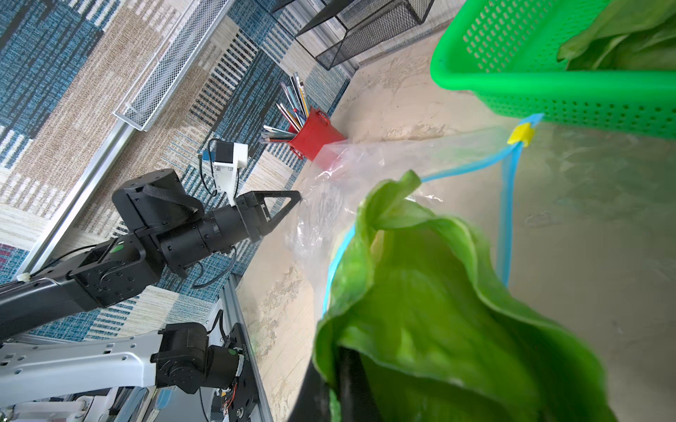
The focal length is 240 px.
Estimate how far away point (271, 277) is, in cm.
54.2
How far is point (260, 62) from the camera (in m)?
0.66
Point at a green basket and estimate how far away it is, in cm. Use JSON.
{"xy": [503, 38], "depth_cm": 29.0}
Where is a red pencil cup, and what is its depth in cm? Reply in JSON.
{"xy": [318, 134], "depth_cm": 49.9}
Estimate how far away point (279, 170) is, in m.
0.75
